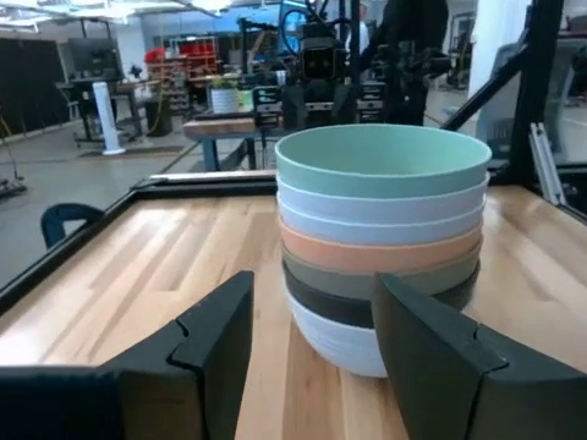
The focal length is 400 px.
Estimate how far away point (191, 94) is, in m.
5.54
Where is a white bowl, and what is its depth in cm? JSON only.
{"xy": [352, 209], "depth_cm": 23.3}
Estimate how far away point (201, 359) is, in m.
0.06
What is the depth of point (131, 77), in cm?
550.3
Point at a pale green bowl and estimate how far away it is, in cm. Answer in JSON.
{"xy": [374, 160], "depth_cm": 35.4}
